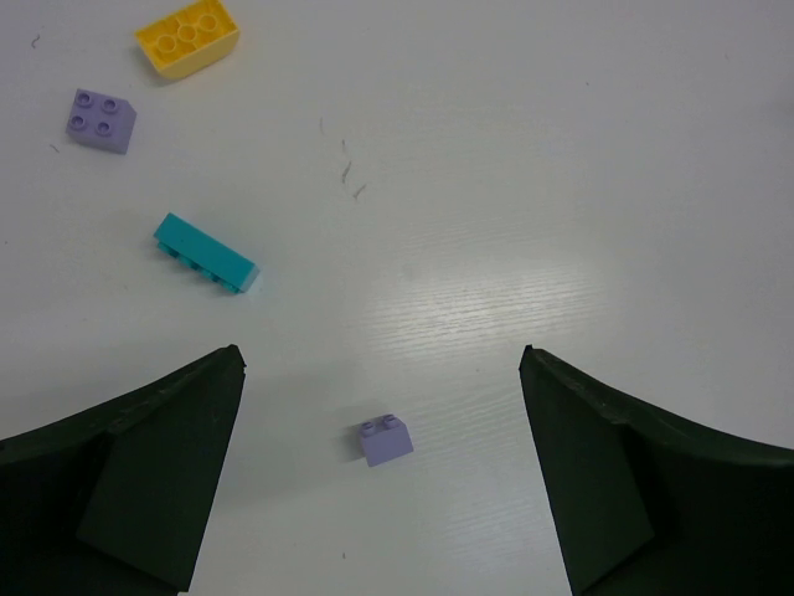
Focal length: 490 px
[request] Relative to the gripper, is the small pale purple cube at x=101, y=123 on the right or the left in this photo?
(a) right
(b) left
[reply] (b)
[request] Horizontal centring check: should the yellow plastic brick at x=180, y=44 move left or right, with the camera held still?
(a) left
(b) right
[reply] (b)
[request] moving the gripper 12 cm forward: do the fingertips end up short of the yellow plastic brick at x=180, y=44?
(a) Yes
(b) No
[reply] (a)
